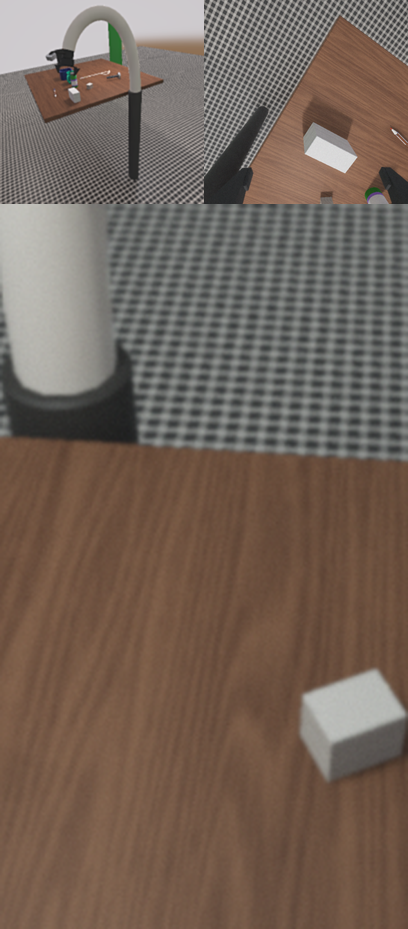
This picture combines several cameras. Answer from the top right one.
please estimate depth for the block seen at x=328, y=148
Give it in millimeters.
282
Depth-wise, the surface at x=217, y=52 or the surface at x=356, y=130: which comes first?
surface at x=356, y=130
The surface at x=286, y=27 and the block seen at x=328, y=148: distance in millimeters?
969
Distance of the surface at x=263, y=65 from the lens in millimeters?
1089
Find the depth of the surface at x=363, y=9. Give it in millimeters.
1028
What's the camera's distance to the surface at x=347, y=101 in millimeters?
326
